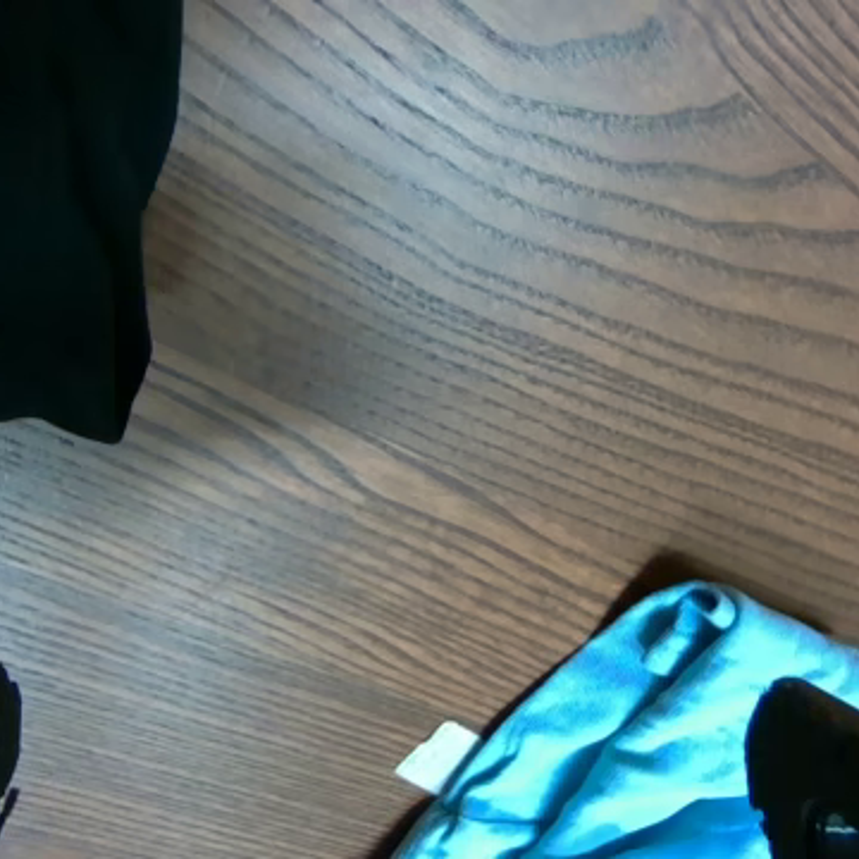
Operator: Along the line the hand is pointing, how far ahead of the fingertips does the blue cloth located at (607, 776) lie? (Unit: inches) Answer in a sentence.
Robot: Ignoring sideways offset, the blue cloth located at (607, 776) is ahead of the fingertips along the gripper's axis by 4.2 in.
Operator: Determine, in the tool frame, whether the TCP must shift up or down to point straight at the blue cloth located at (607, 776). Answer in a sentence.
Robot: In gripper coordinates, pointing straight at the blue cloth located at (607, 776) requires the gripper to move down.
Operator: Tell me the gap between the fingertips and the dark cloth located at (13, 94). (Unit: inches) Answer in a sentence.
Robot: The dark cloth located at (13, 94) lies roughly 3.6 in from the fingertips.
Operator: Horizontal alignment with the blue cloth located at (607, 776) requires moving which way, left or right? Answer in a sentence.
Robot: The side of the gripper that the blue cloth located at (607, 776) is on is the right.
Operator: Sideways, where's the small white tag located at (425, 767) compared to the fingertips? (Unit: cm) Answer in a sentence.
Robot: The left/right displacement of the small white tag located at (425, 767) relative to the tool tip is 1.3 cm to the right.
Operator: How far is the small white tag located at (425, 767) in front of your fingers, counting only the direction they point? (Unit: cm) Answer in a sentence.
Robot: Looking down the gripper's axis, the fingertips are behind the small white tag located at (425, 767) by 11.0 cm.
